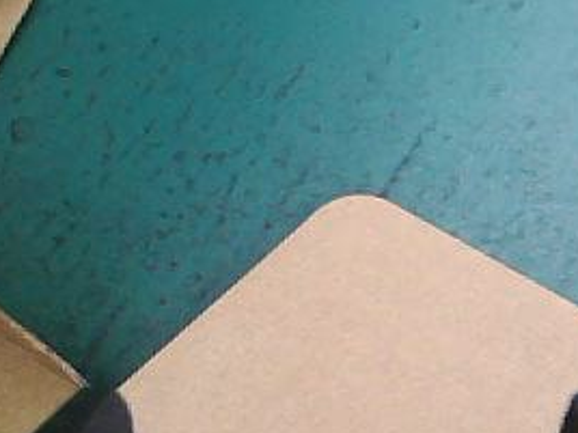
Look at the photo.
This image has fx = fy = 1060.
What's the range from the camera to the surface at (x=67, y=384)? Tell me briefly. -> Approximately 34.4 centimeters.
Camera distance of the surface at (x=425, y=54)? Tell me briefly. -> Maybe 34.3 centimeters.
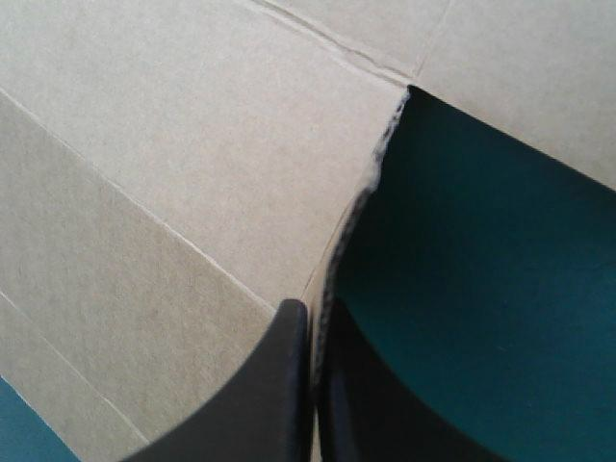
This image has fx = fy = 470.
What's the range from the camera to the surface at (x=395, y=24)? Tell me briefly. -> Approximately 15.2 centimeters.
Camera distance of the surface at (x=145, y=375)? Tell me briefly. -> Maybe 28.4 centimeters.
